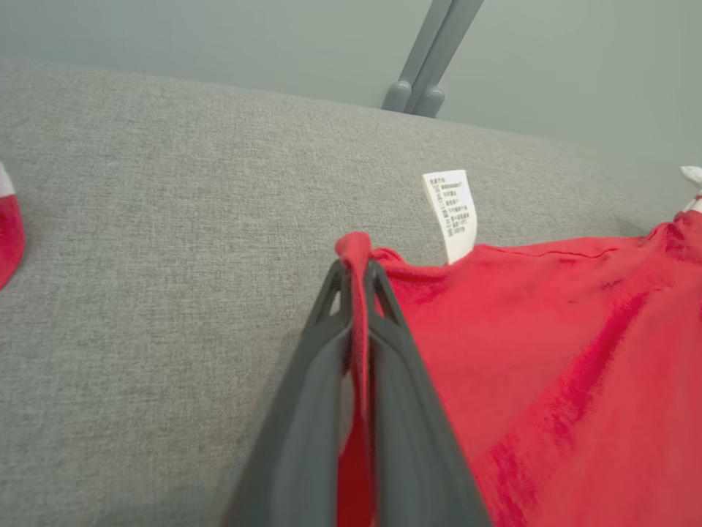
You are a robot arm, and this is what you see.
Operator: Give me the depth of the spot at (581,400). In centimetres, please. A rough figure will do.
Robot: 17 cm
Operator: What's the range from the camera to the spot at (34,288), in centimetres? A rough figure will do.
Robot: 13 cm
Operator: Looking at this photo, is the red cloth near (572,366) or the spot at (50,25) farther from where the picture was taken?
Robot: the spot at (50,25)
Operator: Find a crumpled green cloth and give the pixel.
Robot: crumpled green cloth not visible
